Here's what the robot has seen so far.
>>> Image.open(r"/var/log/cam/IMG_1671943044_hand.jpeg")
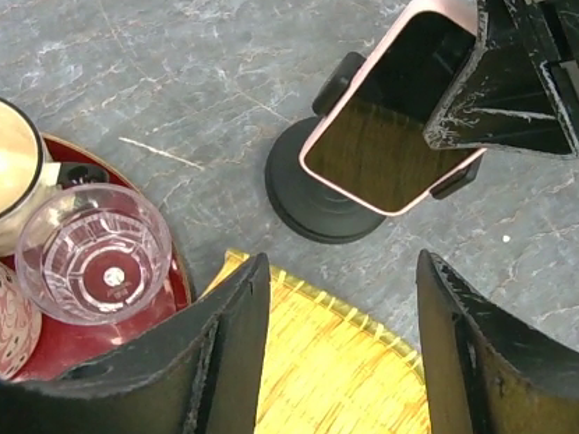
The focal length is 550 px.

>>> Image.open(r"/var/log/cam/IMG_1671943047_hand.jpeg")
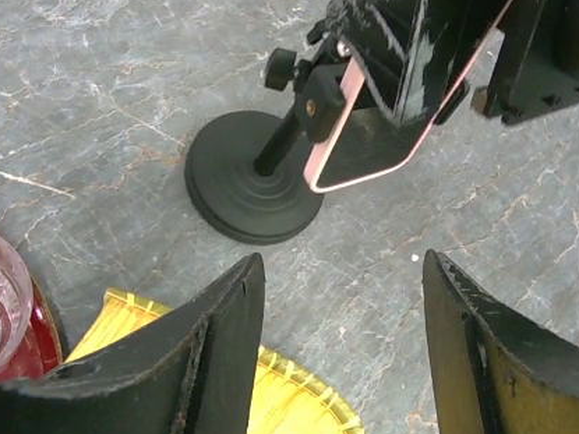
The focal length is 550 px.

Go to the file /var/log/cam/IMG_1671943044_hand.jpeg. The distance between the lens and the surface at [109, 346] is 40.1 cm.
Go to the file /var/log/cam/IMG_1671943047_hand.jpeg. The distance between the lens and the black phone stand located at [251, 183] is 42.5 cm.
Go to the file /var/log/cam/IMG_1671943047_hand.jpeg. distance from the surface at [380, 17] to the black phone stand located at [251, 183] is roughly 23.6 cm
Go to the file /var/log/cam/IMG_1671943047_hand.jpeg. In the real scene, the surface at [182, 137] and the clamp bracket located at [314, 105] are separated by 18.5 cm, point to point.
